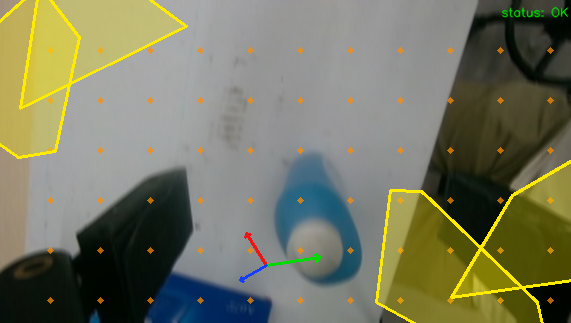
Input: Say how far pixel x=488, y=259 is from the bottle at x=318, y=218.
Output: roughly 10.8 cm
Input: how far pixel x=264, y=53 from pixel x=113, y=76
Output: roughly 19.2 cm
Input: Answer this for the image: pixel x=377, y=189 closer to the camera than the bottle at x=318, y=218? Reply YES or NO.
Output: NO
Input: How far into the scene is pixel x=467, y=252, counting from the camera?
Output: roughly 8.3 cm
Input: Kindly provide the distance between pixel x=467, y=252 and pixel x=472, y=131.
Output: roughly 42.4 cm
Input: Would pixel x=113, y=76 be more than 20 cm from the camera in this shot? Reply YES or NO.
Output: YES
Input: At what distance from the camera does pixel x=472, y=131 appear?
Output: roughly 43.4 cm
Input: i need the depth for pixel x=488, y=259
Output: roughly 7.5 cm
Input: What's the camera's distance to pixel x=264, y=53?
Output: roughly 33.8 cm
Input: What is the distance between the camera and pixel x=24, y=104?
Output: roughly 38.1 cm
